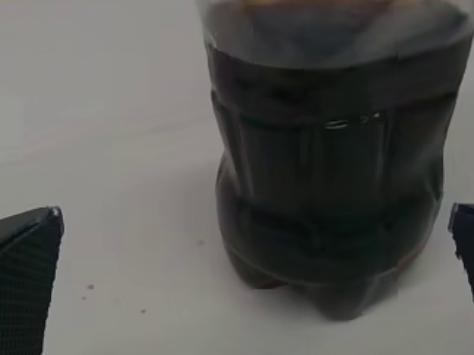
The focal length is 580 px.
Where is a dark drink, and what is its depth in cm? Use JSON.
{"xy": [335, 81], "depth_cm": 11.6}
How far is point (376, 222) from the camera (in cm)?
13.9
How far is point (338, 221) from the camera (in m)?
0.14
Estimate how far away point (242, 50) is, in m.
0.12
